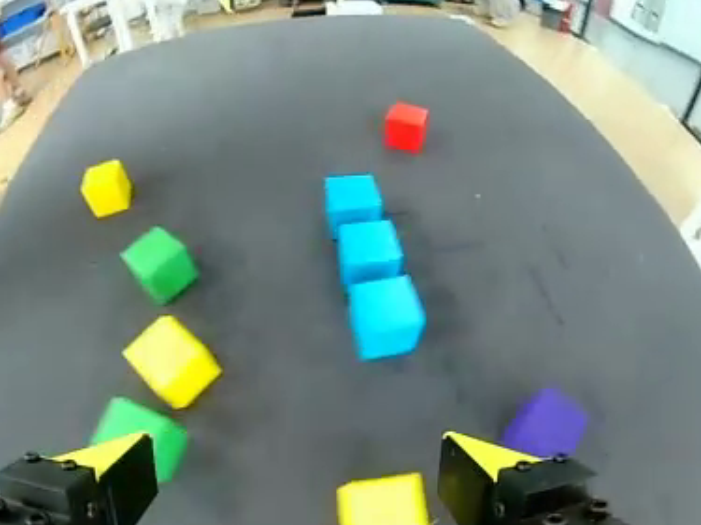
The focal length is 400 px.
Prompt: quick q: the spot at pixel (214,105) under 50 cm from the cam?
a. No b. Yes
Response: b.

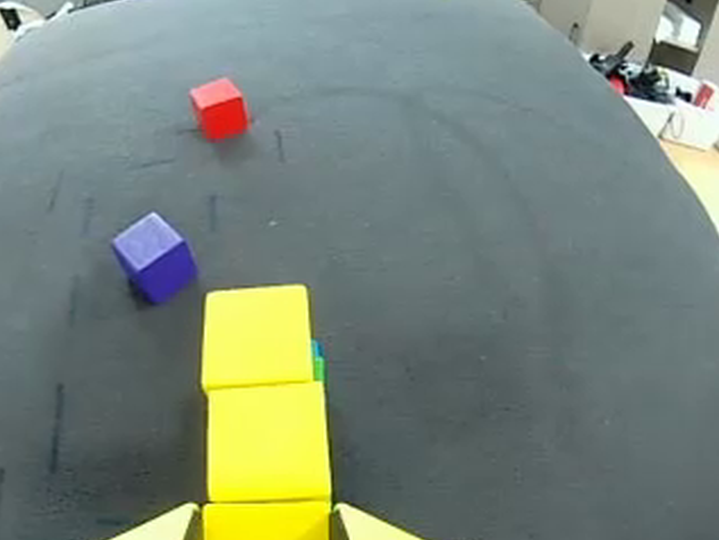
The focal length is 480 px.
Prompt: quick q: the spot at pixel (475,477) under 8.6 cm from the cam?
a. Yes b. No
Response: b.

